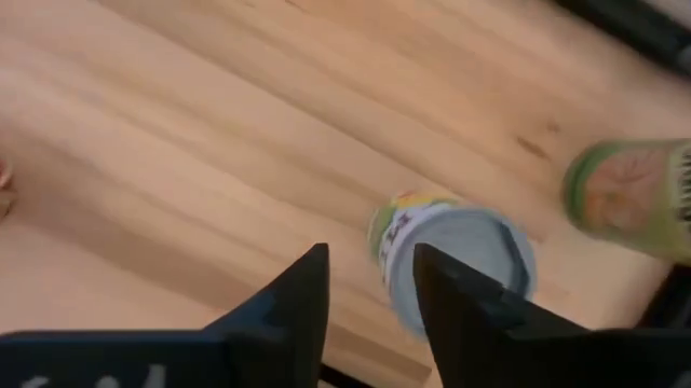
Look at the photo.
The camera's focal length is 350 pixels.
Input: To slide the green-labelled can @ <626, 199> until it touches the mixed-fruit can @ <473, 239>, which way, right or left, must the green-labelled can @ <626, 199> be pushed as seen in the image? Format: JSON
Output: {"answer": "left"}
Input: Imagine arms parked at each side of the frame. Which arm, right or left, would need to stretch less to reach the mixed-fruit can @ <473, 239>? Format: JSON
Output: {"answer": "right"}
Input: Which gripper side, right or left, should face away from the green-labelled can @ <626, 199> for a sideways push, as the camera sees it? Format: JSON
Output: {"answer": "left"}
